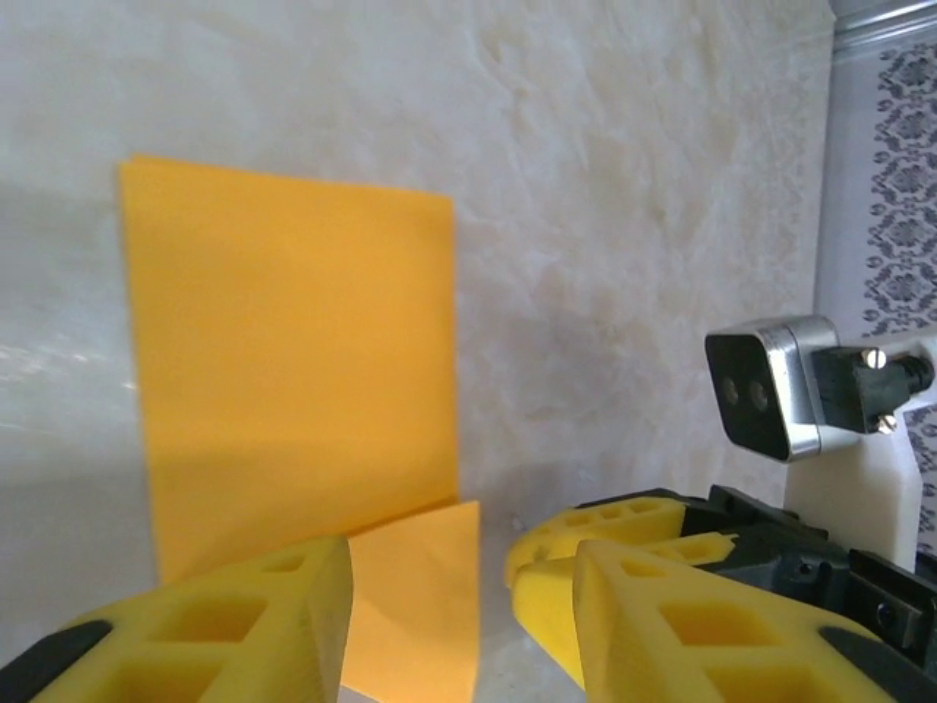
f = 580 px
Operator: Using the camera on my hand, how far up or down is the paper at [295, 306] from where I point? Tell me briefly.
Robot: Nudge it 1.5 centimeters up.
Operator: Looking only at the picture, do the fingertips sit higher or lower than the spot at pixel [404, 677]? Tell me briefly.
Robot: In the picture, the fingertips appear higher than the spot at pixel [404, 677].
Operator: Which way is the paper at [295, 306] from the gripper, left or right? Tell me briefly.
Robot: Hmm, left.
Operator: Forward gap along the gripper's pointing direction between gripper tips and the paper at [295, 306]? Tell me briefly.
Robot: I'd say 7.8 centimeters.
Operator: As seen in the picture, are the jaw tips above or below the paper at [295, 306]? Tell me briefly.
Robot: In the picture, the jaw tips are below the paper at [295, 306].
